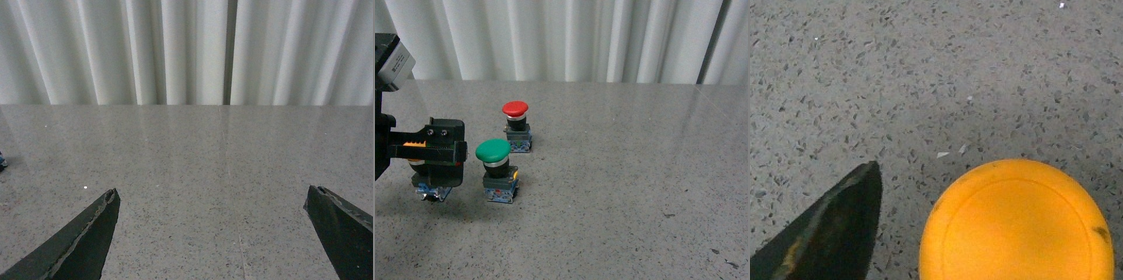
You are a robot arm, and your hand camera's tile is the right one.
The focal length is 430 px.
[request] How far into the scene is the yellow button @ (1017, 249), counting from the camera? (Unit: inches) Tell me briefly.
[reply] About 3.1 inches from the camera.
